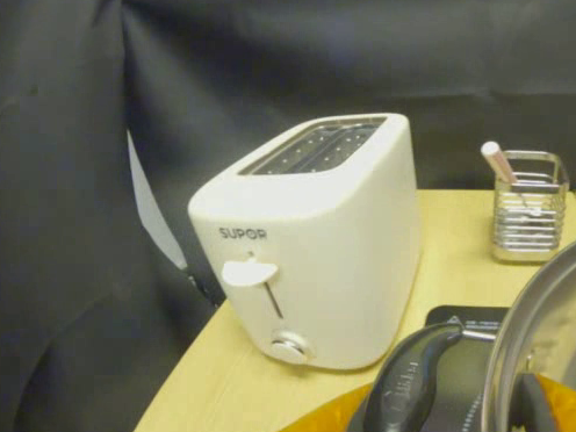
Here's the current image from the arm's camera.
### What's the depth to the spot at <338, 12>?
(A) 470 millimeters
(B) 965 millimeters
A

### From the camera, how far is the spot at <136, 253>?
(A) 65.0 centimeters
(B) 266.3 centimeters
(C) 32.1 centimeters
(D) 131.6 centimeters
A

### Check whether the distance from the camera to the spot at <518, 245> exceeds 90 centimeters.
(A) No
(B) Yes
A

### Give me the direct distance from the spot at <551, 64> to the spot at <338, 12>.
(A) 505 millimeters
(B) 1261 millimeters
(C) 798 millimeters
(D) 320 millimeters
D

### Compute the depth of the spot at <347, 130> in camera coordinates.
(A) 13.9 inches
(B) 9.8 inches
A

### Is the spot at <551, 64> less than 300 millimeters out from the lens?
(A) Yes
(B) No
B

